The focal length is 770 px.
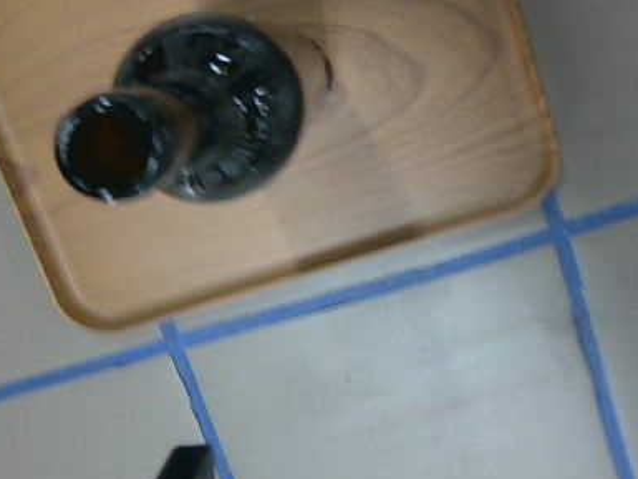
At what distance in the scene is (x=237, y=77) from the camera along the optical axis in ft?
0.880

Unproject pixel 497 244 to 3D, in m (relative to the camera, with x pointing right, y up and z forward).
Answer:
(0.106, -0.003, 0.450)

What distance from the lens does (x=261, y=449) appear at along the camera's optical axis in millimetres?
504

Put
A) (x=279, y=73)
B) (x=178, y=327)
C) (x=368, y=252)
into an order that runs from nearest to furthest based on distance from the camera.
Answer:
(x=279, y=73) → (x=368, y=252) → (x=178, y=327)

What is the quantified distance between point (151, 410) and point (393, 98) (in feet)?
0.817

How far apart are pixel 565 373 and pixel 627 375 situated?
1.48 inches

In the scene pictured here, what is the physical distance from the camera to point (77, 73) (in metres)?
0.447

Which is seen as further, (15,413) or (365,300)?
(15,413)

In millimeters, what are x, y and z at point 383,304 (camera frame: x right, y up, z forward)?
(39, -39, 468)

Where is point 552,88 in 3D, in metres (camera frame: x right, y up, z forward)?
(0.132, 0.085, 0.422)

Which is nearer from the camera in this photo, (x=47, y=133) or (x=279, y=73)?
(x=279, y=73)

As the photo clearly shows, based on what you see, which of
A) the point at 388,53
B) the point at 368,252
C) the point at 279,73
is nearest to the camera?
the point at 279,73

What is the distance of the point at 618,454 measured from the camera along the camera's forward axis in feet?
1.574

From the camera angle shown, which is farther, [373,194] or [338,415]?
[338,415]

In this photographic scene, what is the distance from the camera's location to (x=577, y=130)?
0.427m

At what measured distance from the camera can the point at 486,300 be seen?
46.1 centimetres

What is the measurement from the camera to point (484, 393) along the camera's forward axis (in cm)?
47.7

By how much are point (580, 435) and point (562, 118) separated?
20.1 cm

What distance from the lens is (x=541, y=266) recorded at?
1.480 feet

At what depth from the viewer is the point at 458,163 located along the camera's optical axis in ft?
1.430

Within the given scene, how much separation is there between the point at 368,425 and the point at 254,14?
0.260 meters

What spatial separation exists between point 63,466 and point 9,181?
0.622 ft

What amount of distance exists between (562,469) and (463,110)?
239 mm
